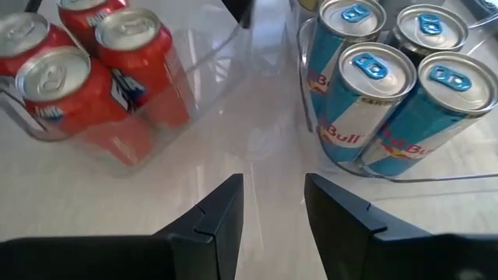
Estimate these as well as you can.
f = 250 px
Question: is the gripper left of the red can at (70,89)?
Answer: no

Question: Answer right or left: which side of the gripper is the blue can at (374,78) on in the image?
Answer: right

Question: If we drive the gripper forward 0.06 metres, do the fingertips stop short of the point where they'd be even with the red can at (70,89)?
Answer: yes

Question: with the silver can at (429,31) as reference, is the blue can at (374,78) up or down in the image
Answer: down

